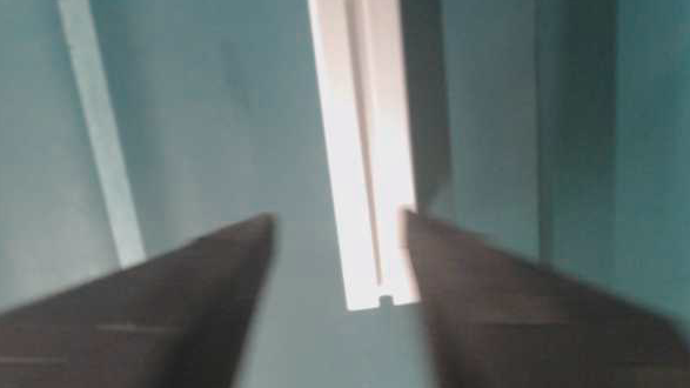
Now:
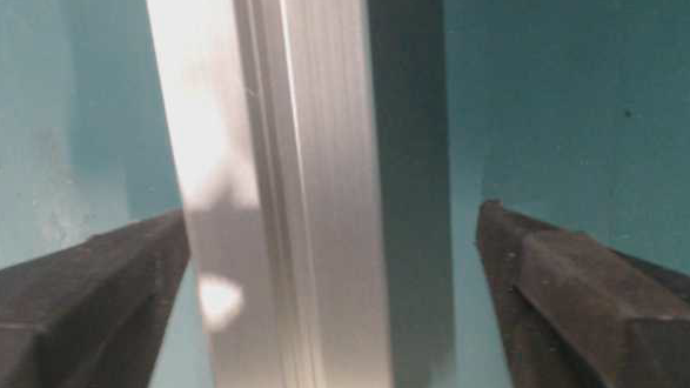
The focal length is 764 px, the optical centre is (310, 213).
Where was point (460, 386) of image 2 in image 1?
[446, 185]
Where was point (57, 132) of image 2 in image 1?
[230, 40]
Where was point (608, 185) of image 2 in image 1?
[523, 64]
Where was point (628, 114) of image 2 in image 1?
[531, 24]
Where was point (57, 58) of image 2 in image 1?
[232, 0]
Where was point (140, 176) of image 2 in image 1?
[272, 63]
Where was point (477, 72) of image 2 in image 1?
[448, 3]
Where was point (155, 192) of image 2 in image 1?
[280, 72]
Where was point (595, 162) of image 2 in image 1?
[515, 51]
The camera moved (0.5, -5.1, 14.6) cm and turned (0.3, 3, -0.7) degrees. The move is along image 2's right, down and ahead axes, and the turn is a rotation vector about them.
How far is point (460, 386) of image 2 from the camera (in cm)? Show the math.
Match in image 1: (446, 185)
Lens distortion: small
Corrected for the turn = (446, 185) rotated by (-0.3, -3, 0.7) degrees = (405, 191)
Shift in y = 191 - 386 = -195 px
Pixels from centre = 191 - 213 = -22 px
Depth = (focal length · move down - pixels from centre · move ahead) / shift = (764 · (-5.1) - (-22) · 14.6) / (-195) = (-3896.4 - (-321.2)) / (-195) = -3575.2 / (-195) = 18.3 cm
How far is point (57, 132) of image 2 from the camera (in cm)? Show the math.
Match in image 1: (230, 40)
Lens distortion: small
Corrected for the turn = (230, 40) rotated by (-0.3, -3, 0.7) degrees = (192, 42)
Shift in x = 192 - 57 = 135 px
Pixels from centre = 192 - 310 = -118 px
Depth = (focal length · move right - pixels from centre · move ahead) / shift = (764 · 0.5 - (-118) · 14.6) / 135 = (382 - (-1722.8)) / 135 = 2104.8 / 135 = 15.6 cm
